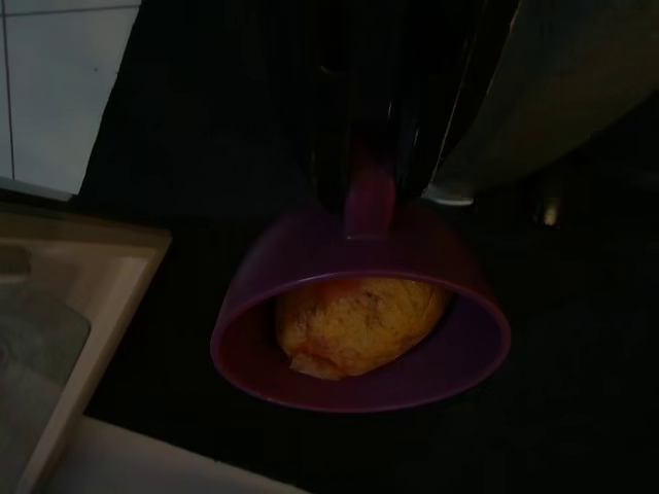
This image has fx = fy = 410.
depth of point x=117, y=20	702mm
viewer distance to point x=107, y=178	687mm
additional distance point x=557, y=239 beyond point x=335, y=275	549mm
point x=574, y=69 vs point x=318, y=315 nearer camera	point x=318, y=315
